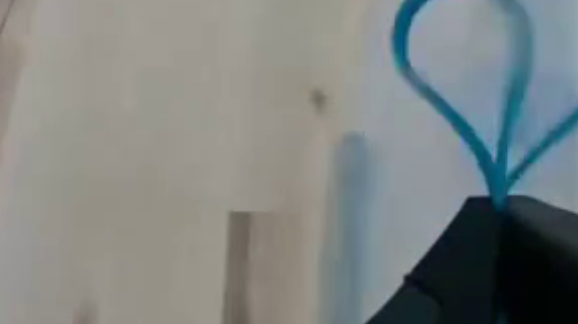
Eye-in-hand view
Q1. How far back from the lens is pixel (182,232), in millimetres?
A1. 287

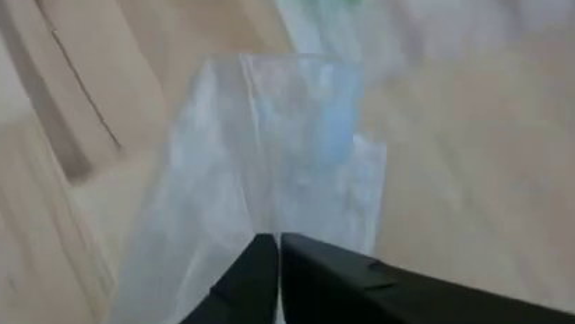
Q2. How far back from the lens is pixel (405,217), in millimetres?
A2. 166

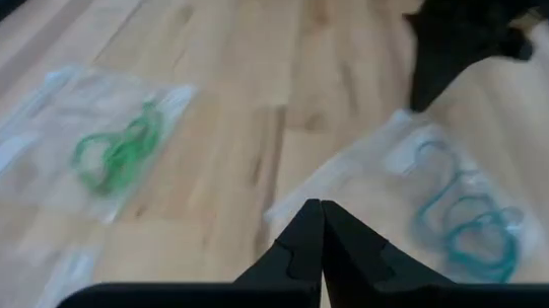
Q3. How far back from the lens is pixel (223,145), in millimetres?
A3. 304

